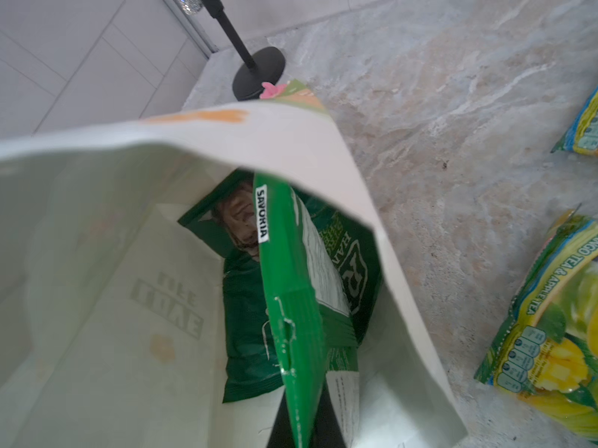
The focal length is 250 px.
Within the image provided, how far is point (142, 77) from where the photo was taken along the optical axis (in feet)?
2.02

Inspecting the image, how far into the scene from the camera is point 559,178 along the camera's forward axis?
0.678ft

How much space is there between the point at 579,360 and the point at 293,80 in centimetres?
47.1

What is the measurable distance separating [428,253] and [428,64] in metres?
0.24

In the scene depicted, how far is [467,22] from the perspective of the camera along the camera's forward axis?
31.7 cm

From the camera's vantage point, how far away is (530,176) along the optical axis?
0.713ft

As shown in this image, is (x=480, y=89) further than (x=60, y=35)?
No

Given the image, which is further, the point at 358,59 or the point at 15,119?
the point at 15,119

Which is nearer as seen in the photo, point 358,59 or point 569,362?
point 569,362

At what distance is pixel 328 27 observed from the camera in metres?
0.47

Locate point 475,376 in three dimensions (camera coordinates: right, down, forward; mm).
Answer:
(125, 101, 169)

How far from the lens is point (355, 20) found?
433mm

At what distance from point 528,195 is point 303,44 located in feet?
1.44

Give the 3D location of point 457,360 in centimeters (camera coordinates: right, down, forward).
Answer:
(12.7, 10.2, 19.2)

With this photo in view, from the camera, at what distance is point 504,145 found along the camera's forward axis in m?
0.24

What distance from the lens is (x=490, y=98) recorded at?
264 millimetres

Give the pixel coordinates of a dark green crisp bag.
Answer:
(243, 310)
